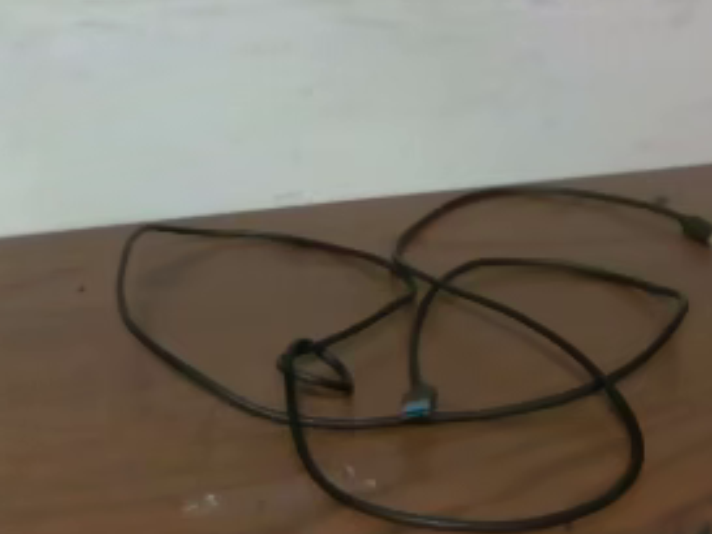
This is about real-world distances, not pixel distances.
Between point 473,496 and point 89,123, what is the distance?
1.192 ft

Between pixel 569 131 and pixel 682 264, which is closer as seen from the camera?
pixel 682 264

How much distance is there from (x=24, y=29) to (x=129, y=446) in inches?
11.74

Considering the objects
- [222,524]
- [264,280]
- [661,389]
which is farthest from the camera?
[264,280]

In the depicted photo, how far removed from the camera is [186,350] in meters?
0.445

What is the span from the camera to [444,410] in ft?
1.317

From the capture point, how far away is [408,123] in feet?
2.033

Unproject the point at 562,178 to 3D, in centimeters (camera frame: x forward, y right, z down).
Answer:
(66.6, 14.9, -6.4)

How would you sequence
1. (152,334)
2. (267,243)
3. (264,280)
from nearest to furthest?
(152,334) < (264,280) < (267,243)

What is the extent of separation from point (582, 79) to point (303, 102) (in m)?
0.200

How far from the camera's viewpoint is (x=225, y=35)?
55.9cm

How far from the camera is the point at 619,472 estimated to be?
0.366 meters

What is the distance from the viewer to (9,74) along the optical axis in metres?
0.532

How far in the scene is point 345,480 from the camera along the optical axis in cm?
35.6

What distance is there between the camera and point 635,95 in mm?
656

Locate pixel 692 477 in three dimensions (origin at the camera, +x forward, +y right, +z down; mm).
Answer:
(362, 135, 87)

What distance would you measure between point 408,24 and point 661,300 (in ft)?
0.792

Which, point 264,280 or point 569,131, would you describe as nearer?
point 264,280

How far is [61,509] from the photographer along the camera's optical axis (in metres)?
0.336

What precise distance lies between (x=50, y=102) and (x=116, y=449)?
276 millimetres

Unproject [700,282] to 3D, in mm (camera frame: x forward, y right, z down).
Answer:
(519, 193, 10)

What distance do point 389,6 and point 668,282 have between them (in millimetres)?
247
